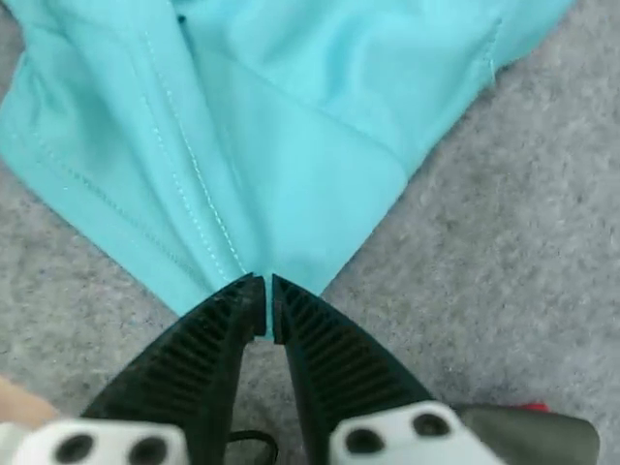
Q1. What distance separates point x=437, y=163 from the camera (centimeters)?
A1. ~20.5 centimetres.

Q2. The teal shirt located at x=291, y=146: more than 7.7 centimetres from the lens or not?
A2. Yes.

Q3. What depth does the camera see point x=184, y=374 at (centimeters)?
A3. ~9.1 centimetres.

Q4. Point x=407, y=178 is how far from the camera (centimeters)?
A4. ~18.7 centimetres.

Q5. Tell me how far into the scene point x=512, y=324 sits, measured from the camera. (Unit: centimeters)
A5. ~24.0 centimetres.

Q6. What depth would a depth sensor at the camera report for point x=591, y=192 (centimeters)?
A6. ~23.1 centimetres.

